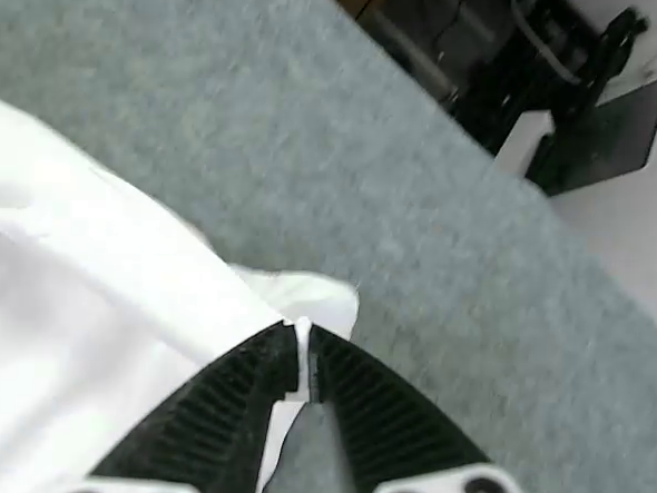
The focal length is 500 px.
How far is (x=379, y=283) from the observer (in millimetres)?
307

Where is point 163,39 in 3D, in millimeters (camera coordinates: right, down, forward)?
(-90, -113, 277)

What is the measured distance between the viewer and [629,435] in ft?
1.20

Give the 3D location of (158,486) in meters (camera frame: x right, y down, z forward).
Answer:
(-0.025, 0.036, 0.076)

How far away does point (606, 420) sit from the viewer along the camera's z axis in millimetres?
358

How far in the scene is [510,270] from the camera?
1.121ft

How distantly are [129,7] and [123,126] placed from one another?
66 mm

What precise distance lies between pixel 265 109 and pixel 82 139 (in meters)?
0.10

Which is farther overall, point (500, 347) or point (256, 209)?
point (500, 347)

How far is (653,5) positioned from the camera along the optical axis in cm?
89.3

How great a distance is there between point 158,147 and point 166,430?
20.9cm

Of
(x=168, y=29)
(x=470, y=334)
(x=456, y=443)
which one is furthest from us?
(x=470, y=334)

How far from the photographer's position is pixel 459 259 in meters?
0.33

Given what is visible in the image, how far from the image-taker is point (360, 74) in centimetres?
31.8

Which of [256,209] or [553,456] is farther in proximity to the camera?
[553,456]

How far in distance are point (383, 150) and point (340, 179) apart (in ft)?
0.12

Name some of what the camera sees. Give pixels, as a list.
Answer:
- white shirt (82, 322)

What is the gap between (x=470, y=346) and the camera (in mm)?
324
